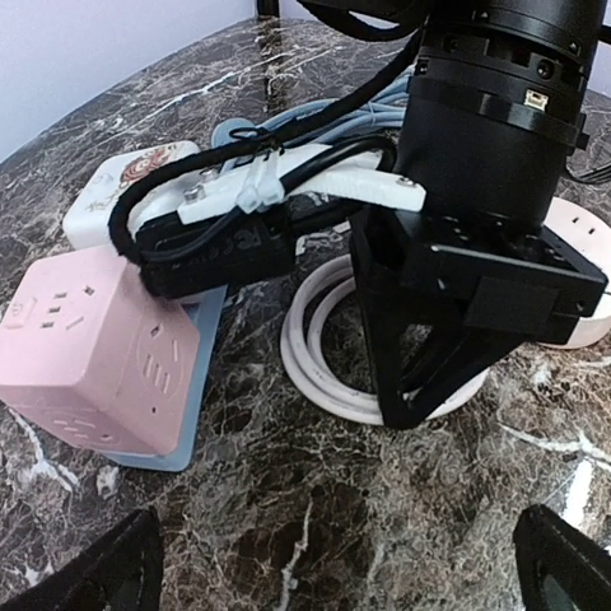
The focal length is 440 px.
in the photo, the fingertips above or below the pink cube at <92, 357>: below
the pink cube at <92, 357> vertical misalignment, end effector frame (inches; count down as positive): -1
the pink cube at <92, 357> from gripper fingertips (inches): 3
